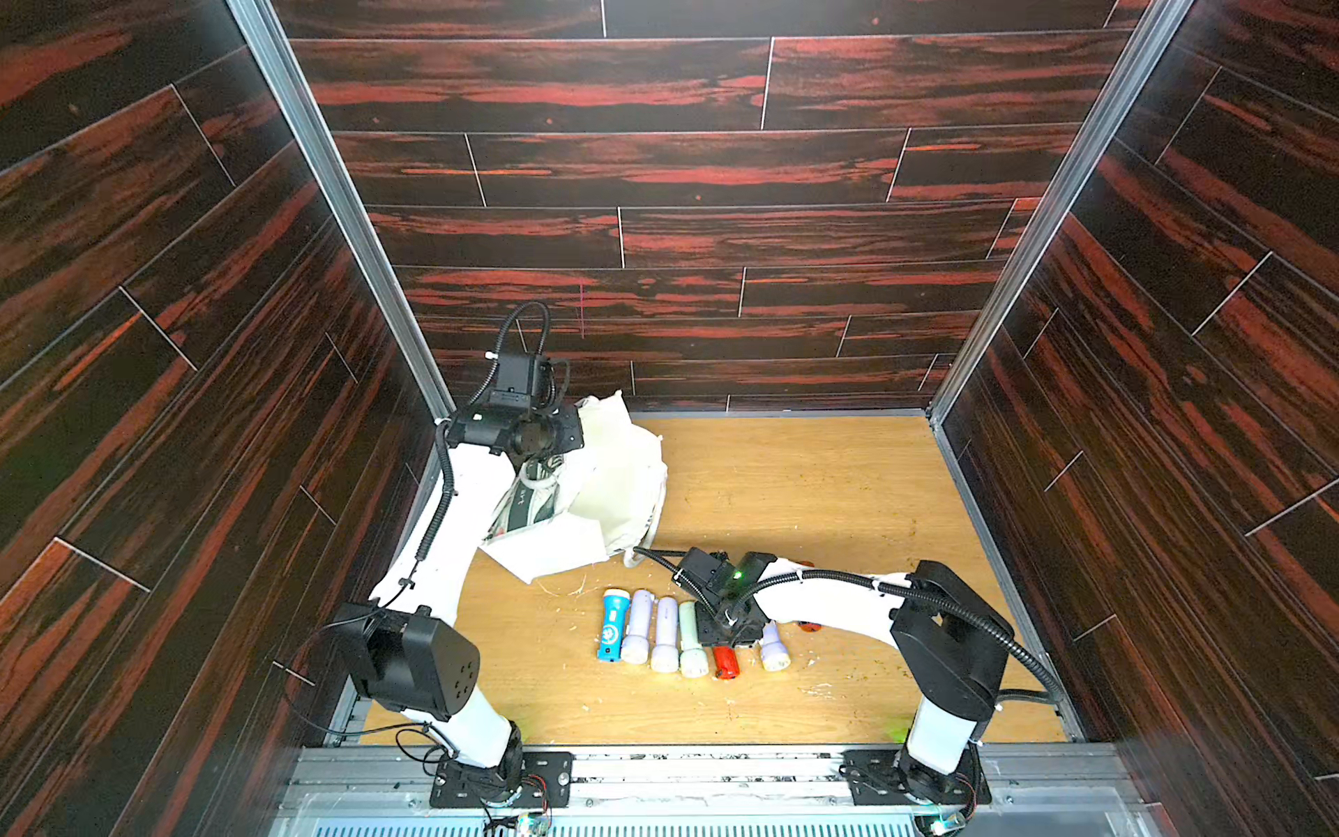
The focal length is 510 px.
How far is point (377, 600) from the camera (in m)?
0.437
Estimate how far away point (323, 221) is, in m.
0.834
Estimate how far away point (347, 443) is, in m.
0.880
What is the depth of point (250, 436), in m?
0.676
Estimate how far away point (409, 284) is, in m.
0.982
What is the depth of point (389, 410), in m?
1.027
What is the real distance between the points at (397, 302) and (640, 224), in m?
0.497
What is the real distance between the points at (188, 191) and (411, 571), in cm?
54.4
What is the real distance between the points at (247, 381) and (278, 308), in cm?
12.6
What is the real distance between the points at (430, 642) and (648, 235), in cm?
73.6
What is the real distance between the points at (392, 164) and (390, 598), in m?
0.733
